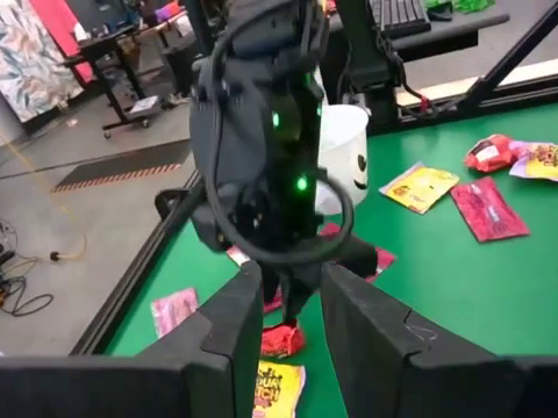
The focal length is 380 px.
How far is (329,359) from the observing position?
0.378 meters

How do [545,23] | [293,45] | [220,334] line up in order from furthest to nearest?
[545,23] > [293,45] > [220,334]

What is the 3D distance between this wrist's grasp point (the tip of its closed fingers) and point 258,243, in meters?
0.173

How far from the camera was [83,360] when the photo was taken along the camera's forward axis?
0.114 ft

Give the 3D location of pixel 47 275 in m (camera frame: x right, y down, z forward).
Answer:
(-1.500, 0.432, 2.332)

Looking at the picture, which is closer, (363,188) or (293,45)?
(293,45)

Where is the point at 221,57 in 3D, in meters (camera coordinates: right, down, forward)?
(-0.037, -0.098, 0.242)

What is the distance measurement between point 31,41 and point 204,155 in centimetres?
643.9

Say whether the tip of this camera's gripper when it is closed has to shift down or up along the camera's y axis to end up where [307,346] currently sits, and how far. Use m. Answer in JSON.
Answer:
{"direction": "down", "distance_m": 0.125}

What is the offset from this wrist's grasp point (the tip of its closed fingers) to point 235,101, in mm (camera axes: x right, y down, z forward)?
(-32, -89, 130)

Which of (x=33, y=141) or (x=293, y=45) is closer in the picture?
(x=293, y=45)

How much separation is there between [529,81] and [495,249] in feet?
1.331

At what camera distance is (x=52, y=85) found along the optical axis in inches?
213.52

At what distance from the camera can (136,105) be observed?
442.9cm

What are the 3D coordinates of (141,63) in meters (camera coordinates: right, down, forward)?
(-1.836, -1.940, 4.906)

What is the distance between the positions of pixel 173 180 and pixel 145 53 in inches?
114.88

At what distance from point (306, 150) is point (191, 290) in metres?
0.305

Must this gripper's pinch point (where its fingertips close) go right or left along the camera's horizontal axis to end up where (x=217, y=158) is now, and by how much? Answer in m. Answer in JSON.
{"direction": "left", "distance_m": 0.045}

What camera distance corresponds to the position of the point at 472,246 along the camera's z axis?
0.442 m

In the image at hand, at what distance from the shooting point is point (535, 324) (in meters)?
0.351

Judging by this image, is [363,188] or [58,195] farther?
[58,195]

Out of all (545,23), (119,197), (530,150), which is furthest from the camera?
(119,197)

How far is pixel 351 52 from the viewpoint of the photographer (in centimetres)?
61.2

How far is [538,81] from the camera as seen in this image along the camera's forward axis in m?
0.665

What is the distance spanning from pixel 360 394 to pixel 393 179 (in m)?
0.542

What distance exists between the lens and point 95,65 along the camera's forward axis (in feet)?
12.827

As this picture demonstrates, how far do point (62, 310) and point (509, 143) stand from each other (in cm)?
221.0
